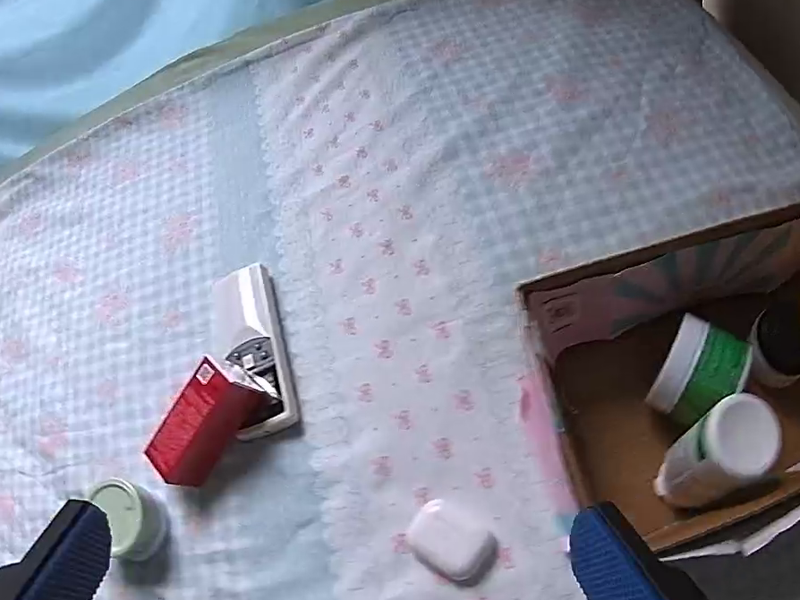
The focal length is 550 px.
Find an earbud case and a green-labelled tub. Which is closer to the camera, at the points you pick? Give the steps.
Earbud case: at (452, 539), depth ≈ 35.9 cm
Green-labelled tub: at (698, 364), depth ≈ 29.1 cm
Compare the depths: 29.1 < 35.9
Closer to the camera: green-labelled tub
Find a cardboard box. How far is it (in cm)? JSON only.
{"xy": [613, 448], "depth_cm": 34.8}
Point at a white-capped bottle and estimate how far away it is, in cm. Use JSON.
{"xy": [725, 448], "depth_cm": 23.2}
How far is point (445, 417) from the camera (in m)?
0.409
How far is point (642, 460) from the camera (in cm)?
33.8
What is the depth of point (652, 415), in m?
0.347
